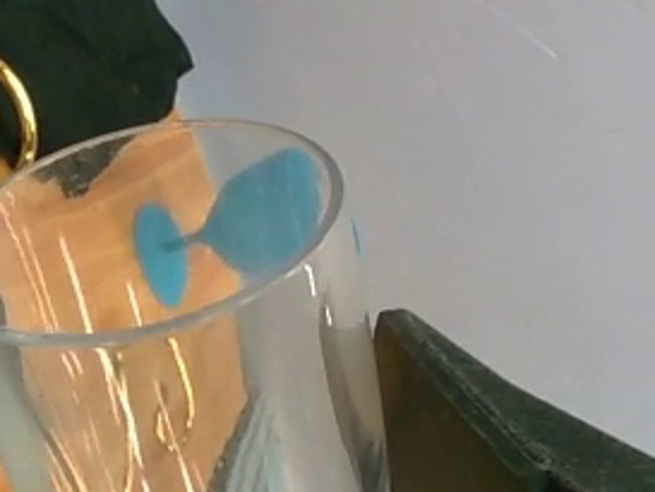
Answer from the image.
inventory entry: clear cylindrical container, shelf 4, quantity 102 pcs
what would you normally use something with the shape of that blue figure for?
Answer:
drinking wine
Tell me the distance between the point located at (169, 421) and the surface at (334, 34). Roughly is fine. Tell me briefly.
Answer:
About 81 centimetres.
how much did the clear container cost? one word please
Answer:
unknown
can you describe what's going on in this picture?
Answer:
a clear, round-rimmed container fills the lower left, with a blue wine glass shape visible through it. behind it there's a tan, wood-like surface, something dark with a gold ring at the top left, and a plain pale grey background. a dark, angular piece pokes in at the lower right.
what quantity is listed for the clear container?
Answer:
102 pcs
